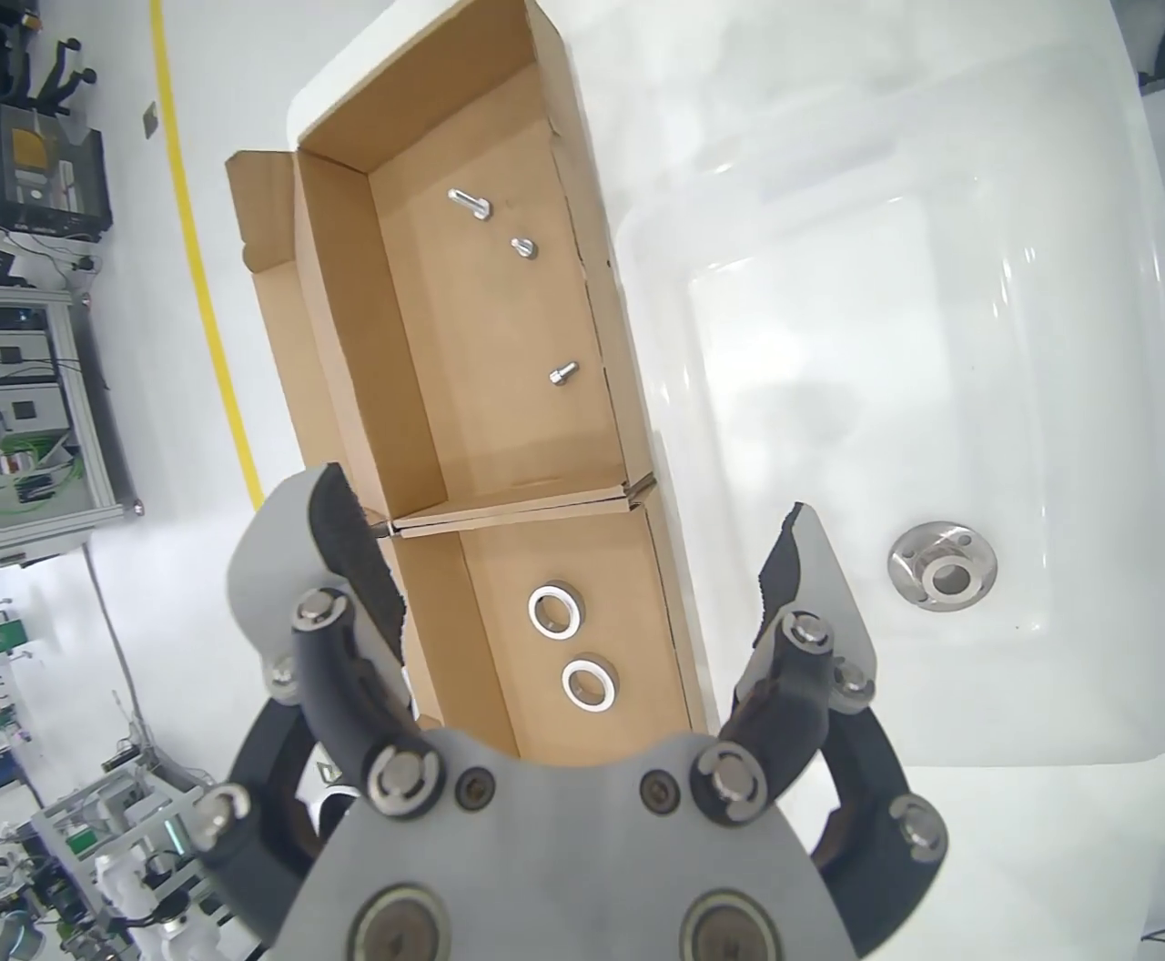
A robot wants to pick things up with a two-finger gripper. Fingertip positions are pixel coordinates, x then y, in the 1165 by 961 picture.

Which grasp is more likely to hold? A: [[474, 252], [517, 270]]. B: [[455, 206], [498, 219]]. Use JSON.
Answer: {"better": "B", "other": "misses"}

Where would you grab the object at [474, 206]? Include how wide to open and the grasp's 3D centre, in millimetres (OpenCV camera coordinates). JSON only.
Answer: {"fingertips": [[457, 209], [499, 202]], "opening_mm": 40, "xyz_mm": [-70, -217, 330]}

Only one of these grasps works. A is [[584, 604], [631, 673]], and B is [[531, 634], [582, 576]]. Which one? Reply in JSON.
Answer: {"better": "B", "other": "finger_hits_object"}

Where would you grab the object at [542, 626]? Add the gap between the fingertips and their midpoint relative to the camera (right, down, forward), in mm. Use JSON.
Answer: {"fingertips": [[530, 580], [586, 638]], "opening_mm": 70, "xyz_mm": [-9, 108, 385]}

